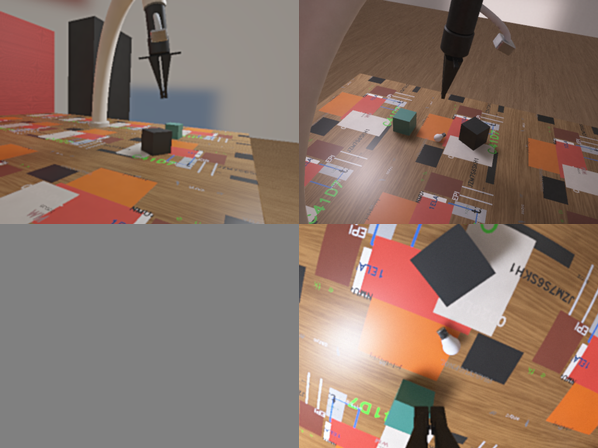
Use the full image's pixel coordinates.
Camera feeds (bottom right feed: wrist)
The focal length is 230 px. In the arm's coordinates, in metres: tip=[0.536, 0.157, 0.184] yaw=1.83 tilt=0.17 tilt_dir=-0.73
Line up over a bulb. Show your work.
Bulb: at (448, 341)
Spot straight below the gripper: (440, 339)
Error right in the picture ≈ 0.011 m
Error up in the picture ≈ 0.005 m
Picture right, in the arm's axes = (cos(yaw), sin(yaw)) = (cos(1.83), sin(1.83)) = (-0.256, 0.967)
Picture up, in the arm's axes = (-sin(yaw), cos(yaw)) = (-0.967, -0.256)
Move = error right × picture right + error up × picture up = 0.011 × (-0.256, 0.967) + 0.005 × (-0.967, -0.256) = (-0.008, 0.009) m
New position = tip + move = (0.536, 0.157) + (-0.008, 0.009) = (0.528, 0.166) m
Length of the move = √((-0.008)² + 0.009²) = 0.012 m
Lined up before the move (within 0.02 m)? 0.012 < 0.02, so yes
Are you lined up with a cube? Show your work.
Cube: at (406, 405)
Spot straight below the gripper: (440, 339)
Error right in the picture ≈ -0.034 m
Error up in the picture ≈ -0.070 m
Picture right, in the arm's axes = (cos(yaw), sin(yaw)) = (cos(1.83), sin(1.83)) = (-0.256, 0.967)
Picture up, in the arm's axes = (-sin(yaw), cos(yaw)) = (-0.967, -0.256)
Move = error right × picture right + error up × picture up = -0.034 × (-0.256, 0.967) + (-0.070) × (-0.967, -0.256) = (0.076, -0.015) m
New position = tip + move = (0.536, 0.157) + (0.076, -0.015) = (0.612, 0.142) m
Length of the move = √(0.076² + (-0.015)²) = 0.077 m
Lined up (within 0.02 m)? 0.077 ≥ 0.02, so no
